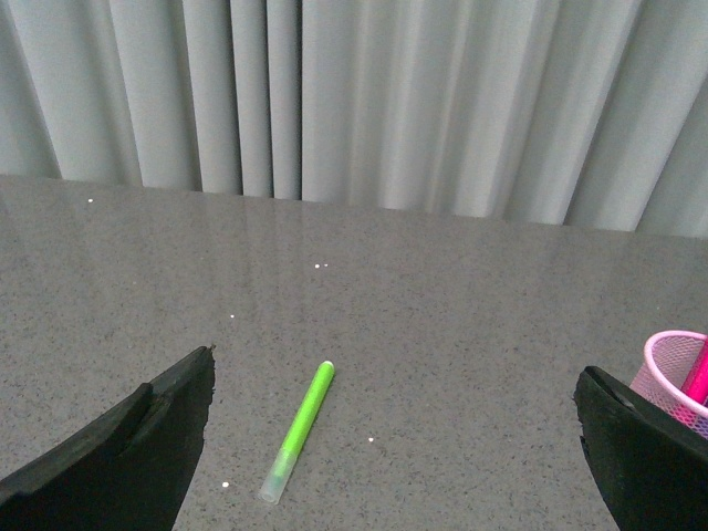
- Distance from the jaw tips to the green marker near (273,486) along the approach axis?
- 0.119 m
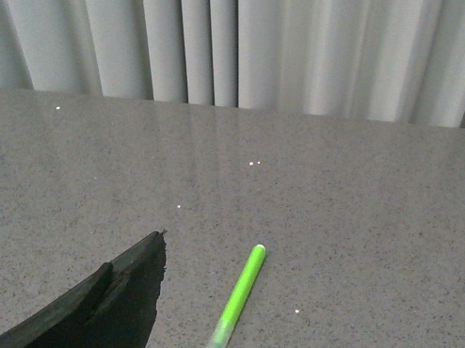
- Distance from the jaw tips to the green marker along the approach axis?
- 0.149 m
